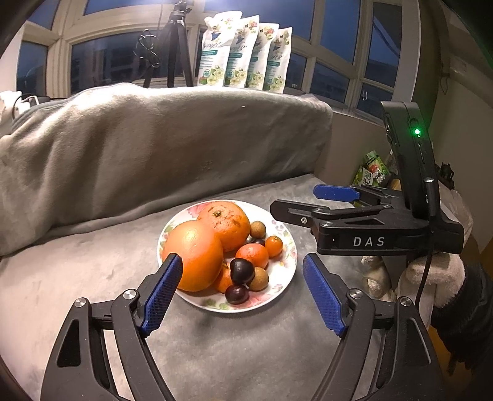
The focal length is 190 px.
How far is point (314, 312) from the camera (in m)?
0.193
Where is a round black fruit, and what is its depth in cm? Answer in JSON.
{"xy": [242, 267], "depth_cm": 18.2}
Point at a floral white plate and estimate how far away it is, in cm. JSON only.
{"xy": [281, 267], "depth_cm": 22.5}
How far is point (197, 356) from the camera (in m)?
0.144
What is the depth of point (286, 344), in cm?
16.1
